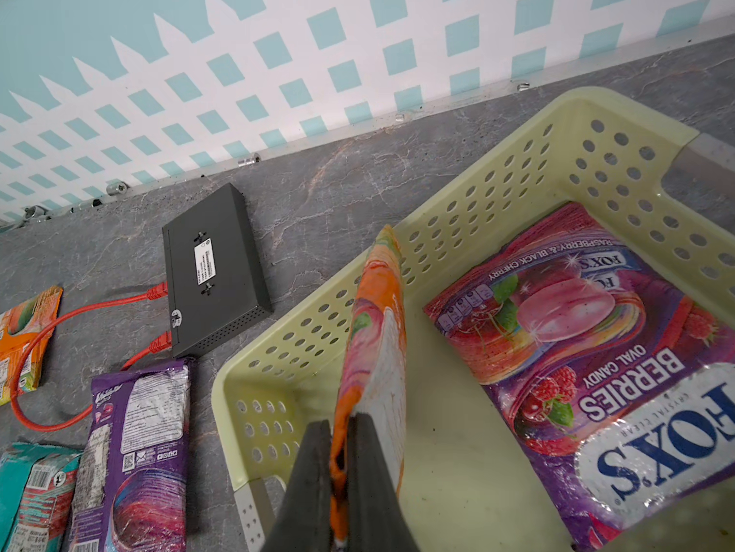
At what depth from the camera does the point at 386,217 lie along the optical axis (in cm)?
31.4

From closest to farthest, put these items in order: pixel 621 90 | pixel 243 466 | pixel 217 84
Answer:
pixel 243 466
pixel 621 90
pixel 217 84

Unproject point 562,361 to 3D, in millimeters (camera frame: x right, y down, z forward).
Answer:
(111, 45, 202)

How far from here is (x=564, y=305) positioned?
0.215 m

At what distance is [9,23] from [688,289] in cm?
61.2

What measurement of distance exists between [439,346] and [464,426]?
52mm

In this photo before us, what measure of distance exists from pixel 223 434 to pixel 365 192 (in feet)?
0.767

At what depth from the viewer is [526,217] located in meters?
0.271

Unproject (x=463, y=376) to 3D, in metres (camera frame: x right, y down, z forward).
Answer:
(0.067, 0.066, 0.242)

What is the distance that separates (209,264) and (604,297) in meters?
0.328

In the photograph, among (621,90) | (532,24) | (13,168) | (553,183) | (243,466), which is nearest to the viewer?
(243,466)

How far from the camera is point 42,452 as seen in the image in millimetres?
323

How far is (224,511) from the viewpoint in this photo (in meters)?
0.260

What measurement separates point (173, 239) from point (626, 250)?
0.412 meters

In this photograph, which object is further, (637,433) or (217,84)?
(217,84)

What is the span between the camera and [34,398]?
14.55 inches

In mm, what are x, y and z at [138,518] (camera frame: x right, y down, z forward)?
(-181, 178, 248)

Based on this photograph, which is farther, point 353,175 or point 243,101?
point 243,101

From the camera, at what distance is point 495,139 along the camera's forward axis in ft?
1.014

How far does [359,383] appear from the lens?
97mm

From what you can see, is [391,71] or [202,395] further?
[391,71]

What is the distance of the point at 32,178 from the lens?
48.4cm

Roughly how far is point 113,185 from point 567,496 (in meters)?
0.645
